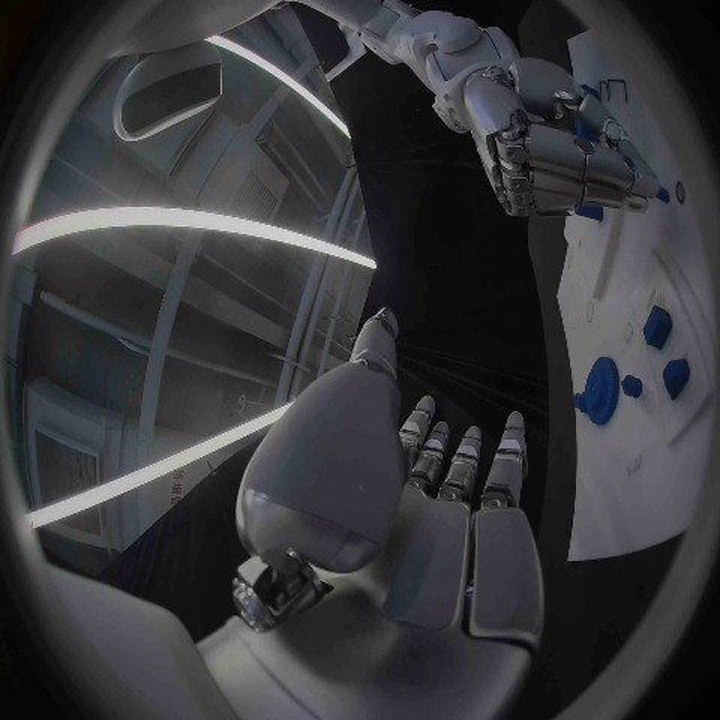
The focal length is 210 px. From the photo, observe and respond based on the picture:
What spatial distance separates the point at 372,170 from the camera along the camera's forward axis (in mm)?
1371

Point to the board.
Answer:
(630, 452)
